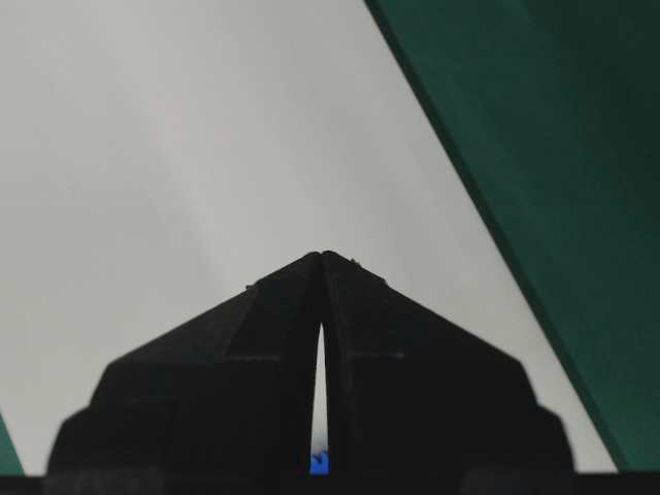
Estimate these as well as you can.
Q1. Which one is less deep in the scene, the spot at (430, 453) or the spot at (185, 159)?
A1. the spot at (430, 453)

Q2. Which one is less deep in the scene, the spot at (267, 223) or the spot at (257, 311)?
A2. the spot at (257, 311)

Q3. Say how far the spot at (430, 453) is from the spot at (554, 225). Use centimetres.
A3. roughly 25.9 cm

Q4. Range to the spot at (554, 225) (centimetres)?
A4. roughly 31.0 cm

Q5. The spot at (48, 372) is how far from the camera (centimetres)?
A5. roughly 30.0 cm

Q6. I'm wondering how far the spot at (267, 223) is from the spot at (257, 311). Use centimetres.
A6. roughly 20.5 cm

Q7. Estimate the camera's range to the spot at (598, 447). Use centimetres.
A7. roughly 29.0 cm

